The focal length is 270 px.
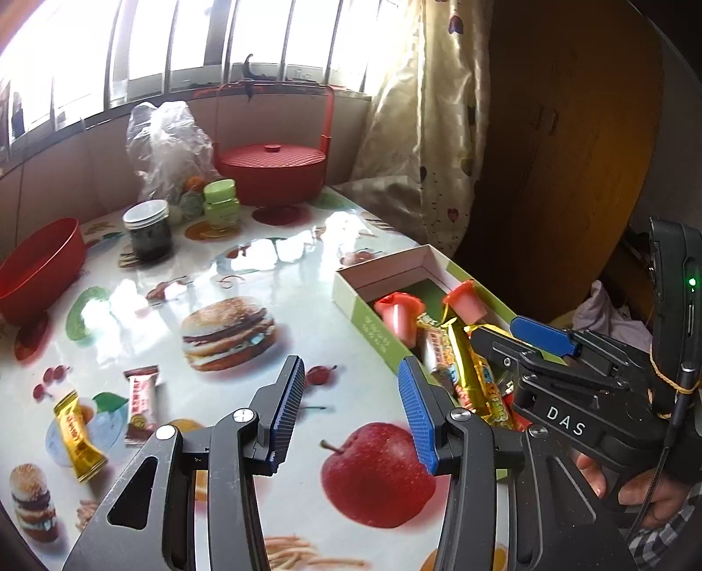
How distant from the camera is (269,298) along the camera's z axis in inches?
10.87

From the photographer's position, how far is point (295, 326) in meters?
0.255

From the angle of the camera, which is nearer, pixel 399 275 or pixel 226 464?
pixel 226 464

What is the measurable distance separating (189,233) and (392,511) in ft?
1.375

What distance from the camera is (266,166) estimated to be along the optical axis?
39.5cm

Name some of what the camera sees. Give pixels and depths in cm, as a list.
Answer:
- curtain (430, 132): 59.5 cm
- green jar (222, 204): 34.7 cm
- dark jar (147, 231): 27.9 cm
- box (373, 325): 23.6 cm
- red lidded basket (274, 171): 40.3 cm
- red-brown packet (141, 404): 14.6 cm

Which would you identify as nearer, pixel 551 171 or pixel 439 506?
pixel 439 506

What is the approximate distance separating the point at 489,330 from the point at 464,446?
116 millimetres

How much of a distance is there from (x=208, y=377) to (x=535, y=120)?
1.051m

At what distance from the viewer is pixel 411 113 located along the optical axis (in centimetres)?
64.2

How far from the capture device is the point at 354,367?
0.231 metres

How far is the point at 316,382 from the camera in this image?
0.702 feet

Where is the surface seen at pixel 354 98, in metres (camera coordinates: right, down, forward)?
(0.018, -0.578, 0.639)

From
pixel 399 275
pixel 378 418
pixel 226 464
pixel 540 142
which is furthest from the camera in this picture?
pixel 540 142

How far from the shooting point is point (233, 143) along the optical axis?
0.499 metres

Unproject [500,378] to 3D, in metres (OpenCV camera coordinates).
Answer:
(0.145, 0.079, 0.219)

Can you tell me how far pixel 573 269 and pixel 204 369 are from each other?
3.429ft

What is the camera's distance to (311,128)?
2.012 feet
